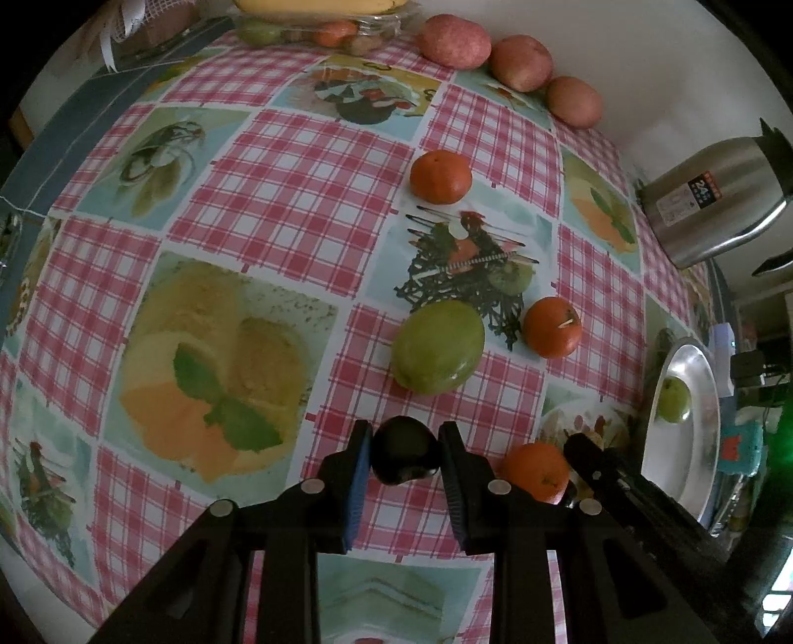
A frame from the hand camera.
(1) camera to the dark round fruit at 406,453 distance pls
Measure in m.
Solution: About 0.105 metres
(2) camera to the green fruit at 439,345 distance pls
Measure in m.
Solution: About 0.125 metres
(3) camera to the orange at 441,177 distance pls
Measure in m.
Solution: About 0.151 metres
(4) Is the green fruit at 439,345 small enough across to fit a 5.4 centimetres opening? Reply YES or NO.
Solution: YES
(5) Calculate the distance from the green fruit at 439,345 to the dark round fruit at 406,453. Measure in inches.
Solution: About 1.8 inches
